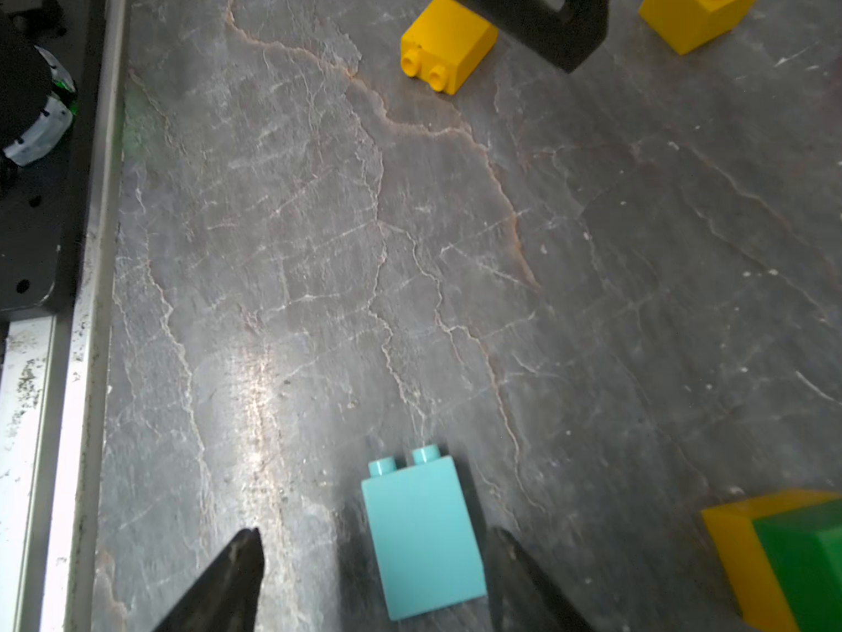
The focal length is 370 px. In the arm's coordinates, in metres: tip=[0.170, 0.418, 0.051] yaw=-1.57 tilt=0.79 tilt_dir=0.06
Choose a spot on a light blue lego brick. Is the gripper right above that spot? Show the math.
Light blue lego brick: at (428, 557)
Spot straight below the gripper: (383, 529)
Error right in the picture ≈ 0.014 m
Error up in the picture ≈ -0.008 m
Picture right, in the arm's axes = (cos(yaw), sin(yaw)) = (cos(-1.57), sin(-1.57)) = (0.001, -1.000)
Picture up, in the arm's axes = (-sin(yaw), cos(yaw)) = (1.000, 0.001)
Move = error right × picture right + error up × picture up = 0.014 × (0.001, -1.000) + (-0.008) × (1.000, 0.001) = (-0.008, -0.014) m
Goal = tip + move = (0.170, 0.418) + (-0.008, -0.014) = (0.162, 0.404) m
Length of the move = √((-0.008)² + (-0.014)²) = 0.016 m
Lined up (within 0.02 m)? 0.016 < 0.02, so yes
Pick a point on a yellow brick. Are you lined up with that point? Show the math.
Yellow brick: at (450, 37)
Spot straight below the gripper: (383, 529)
Error right in the picture ≈ 0.030 m
Error up in the picture ≈ 0.192 m
Picture right, in the arm's axes = (cos(yaw), sin(yaw)) = (cos(-1.57), sin(-1.57)) = (0.001, -1.000)
Picture up, in the arm's axes = (-sin(yaw), cos(yaw)) = (1.000, 0.001)
Move = error right × picture right + error up × picture up = 0.030 × (0.001, -1.000) + 0.192 × (1.000, 0.001) = (0.192, -0.030) m
Goal = tip + move = (0.170, 0.418) + (0.192, -0.030) = (0.362, 0.388) m
Length of the move = √(0.192² + (-0.030)²) = 0.194 m
Lined up (within 0.02 m)? 0.194 ≥ 0.02, so no
